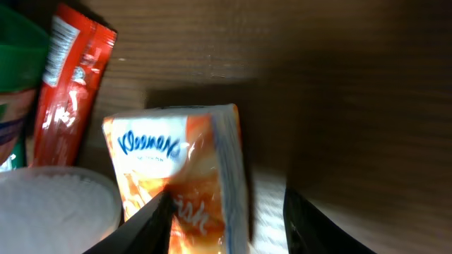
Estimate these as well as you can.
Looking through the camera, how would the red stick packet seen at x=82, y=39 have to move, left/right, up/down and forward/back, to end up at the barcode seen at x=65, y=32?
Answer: 0.9 cm left, then 0.3 cm up, then 0.0 cm forward
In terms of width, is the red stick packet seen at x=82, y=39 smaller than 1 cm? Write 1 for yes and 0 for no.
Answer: 0
